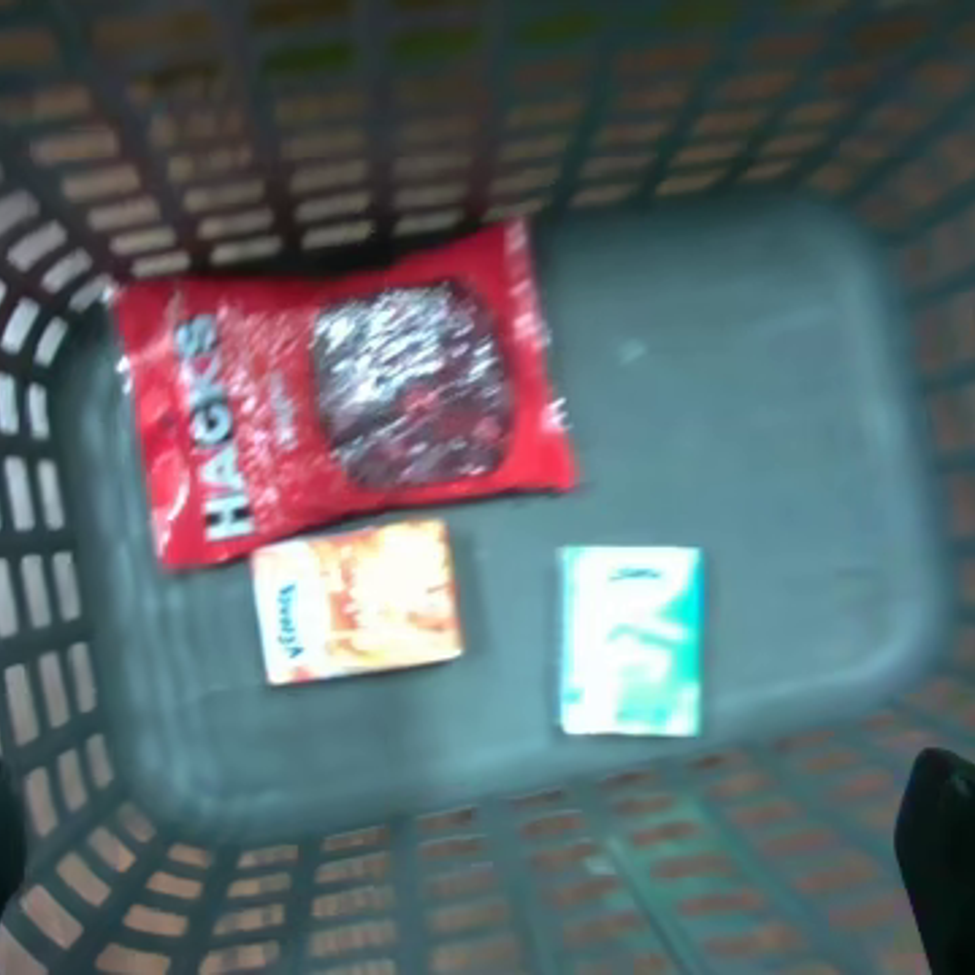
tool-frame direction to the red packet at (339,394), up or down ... down
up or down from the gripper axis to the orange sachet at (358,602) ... down
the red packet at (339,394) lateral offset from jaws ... left 47 mm
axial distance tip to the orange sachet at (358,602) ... 216 mm
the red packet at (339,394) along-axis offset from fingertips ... 246 mm
